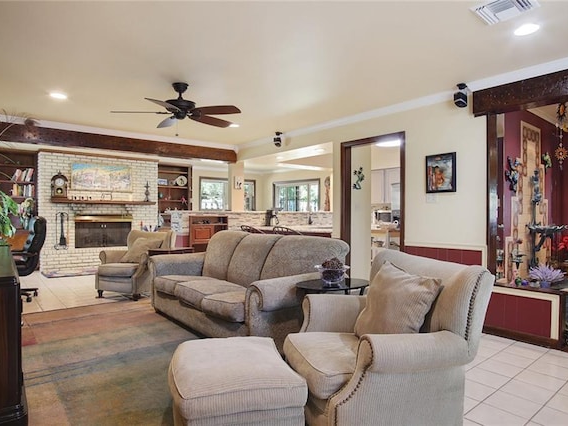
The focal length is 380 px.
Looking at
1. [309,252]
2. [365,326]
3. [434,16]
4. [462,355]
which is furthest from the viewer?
[309,252]

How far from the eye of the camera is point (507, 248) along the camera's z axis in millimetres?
4246

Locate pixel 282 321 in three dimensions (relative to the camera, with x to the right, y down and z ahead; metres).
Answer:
(-0.01, 0.81, 2.80)

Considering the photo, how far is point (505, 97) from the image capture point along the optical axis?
3.61 meters

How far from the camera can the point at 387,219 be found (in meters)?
8.54

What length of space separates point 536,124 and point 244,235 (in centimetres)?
403

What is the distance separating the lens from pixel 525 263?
4.73 m

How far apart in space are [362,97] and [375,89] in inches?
11.6

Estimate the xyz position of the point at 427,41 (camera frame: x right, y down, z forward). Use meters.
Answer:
(1.10, -1.31, 2.90)

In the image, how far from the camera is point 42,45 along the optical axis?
9.70 ft

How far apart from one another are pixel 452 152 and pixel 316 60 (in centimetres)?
185

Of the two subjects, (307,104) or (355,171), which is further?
(355,171)

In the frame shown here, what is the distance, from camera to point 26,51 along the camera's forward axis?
3.07 m

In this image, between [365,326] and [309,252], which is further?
[309,252]

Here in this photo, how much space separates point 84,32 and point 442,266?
293 centimetres

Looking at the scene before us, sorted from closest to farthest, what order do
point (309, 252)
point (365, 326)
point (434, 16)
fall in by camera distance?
point (365, 326)
point (434, 16)
point (309, 252)

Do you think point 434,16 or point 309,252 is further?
point 309,252

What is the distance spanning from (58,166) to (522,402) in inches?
323

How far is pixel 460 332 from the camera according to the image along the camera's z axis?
1.71m

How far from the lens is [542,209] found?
202 inches

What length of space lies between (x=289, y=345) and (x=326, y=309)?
0.36 meters

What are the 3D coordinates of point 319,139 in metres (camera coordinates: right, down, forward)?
(0.54, -1.12, 5.75)

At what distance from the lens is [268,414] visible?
156cm
